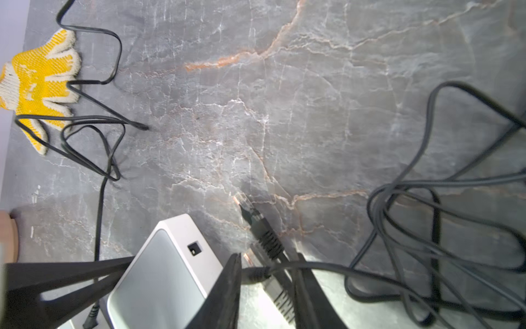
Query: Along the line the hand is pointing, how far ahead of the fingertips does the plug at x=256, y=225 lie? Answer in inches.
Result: About 0.8 in.
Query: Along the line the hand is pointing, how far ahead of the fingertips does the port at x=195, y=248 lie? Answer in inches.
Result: About 1.1 in.
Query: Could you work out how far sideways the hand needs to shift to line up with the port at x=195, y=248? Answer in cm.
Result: Left 4.8 cm.
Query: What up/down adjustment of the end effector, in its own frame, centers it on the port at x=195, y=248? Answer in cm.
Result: Down 2.5 cm.
